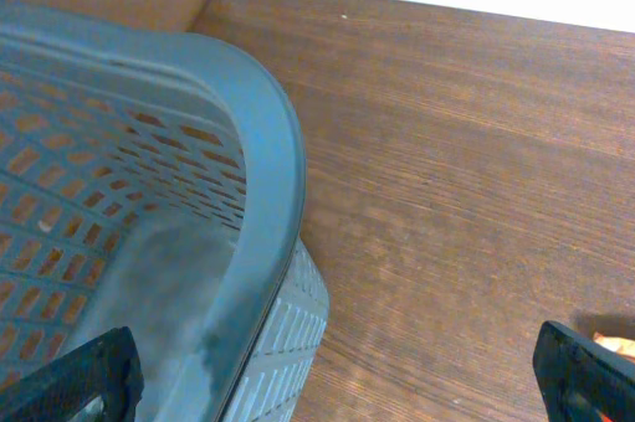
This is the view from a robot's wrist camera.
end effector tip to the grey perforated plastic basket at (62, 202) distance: 33.8 cm
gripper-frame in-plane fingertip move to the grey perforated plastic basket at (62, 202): left by 23.4 cm, down by 7.5 cm
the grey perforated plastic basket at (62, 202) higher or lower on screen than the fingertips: higher
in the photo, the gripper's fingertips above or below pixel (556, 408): above
